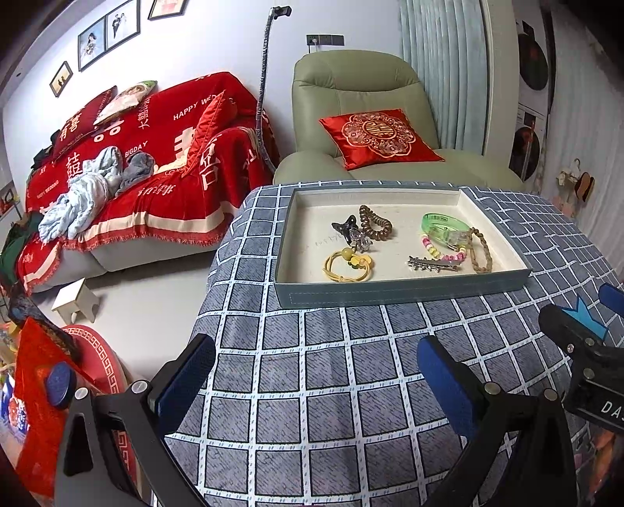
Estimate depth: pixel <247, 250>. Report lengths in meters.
0.299
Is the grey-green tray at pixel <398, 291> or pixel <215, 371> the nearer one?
pixel <215, 371>
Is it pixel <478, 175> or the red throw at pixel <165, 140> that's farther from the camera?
red throw at pixel <165, 140>
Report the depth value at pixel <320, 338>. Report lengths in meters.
0.205
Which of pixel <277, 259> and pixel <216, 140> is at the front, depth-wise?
pixel <277, 259>
